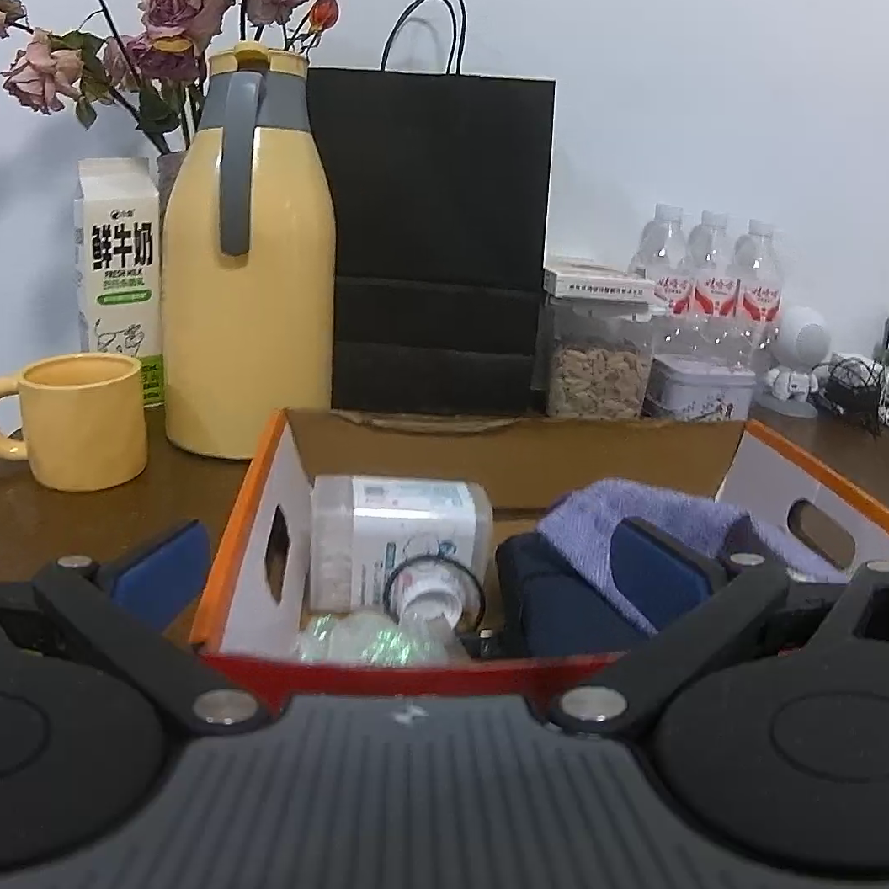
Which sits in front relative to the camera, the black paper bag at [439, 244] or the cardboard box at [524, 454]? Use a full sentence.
Comparing how far the black paper bag at [439, 244] and the cardboard box at [524, 454] are from the camera, the nearer is the cardboard box.
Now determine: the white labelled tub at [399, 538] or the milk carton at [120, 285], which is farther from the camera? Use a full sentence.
Between the white labelled tub at [399, 538] and the milk carton at [120, 285], the object deeper in the scene is the milk carton.
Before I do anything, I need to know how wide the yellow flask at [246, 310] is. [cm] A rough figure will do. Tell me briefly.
The yellow flask at [246, 310] measures 13 cm across.
